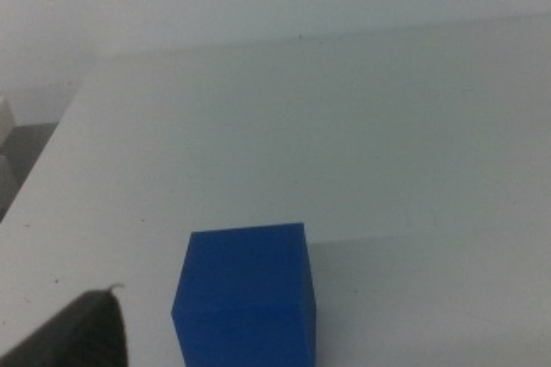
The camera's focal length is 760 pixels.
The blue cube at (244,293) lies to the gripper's left.
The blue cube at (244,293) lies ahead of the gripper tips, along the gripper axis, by 152 mm.
